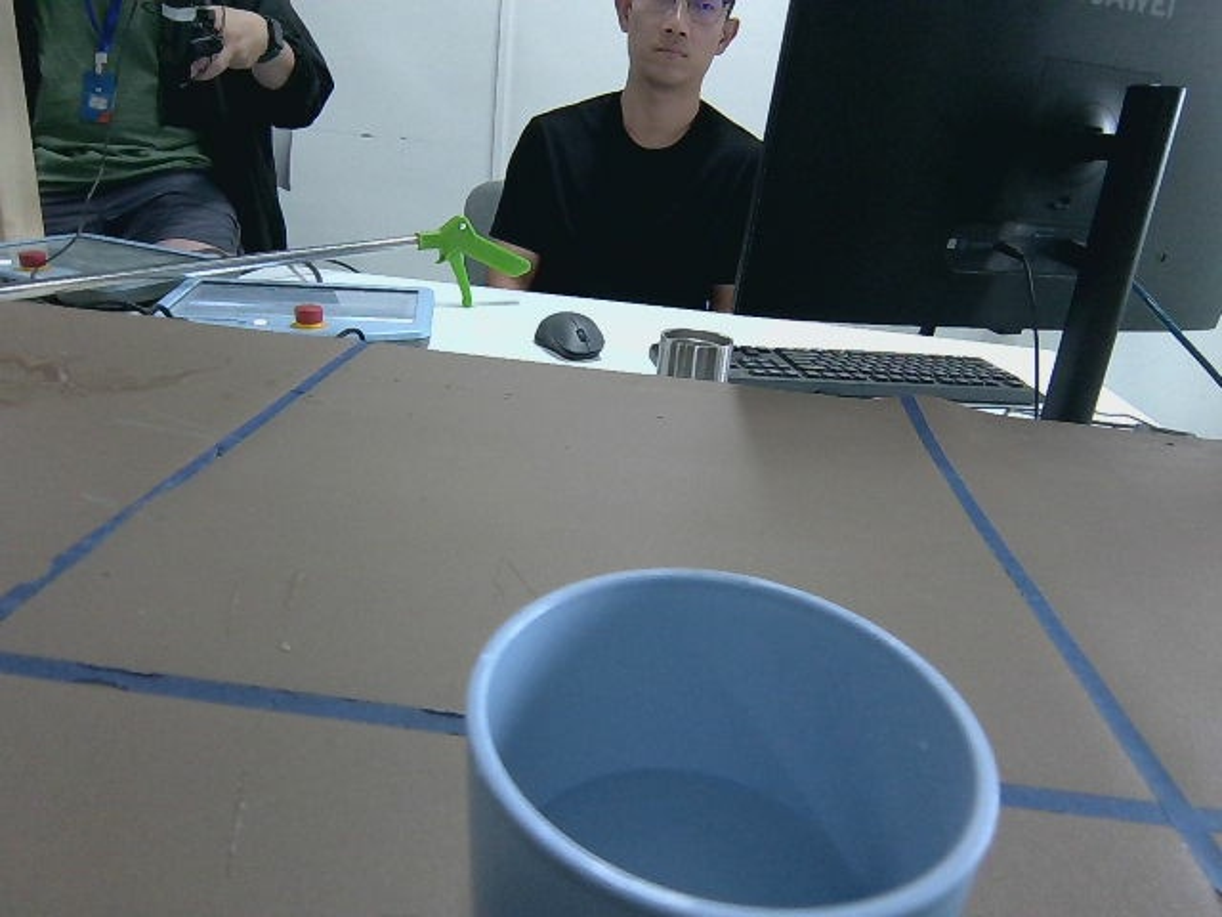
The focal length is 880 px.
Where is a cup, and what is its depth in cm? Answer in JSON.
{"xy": [707, 744], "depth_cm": 17.9}
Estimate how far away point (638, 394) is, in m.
0.606
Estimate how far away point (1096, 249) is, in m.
0.681
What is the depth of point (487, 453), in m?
0.486
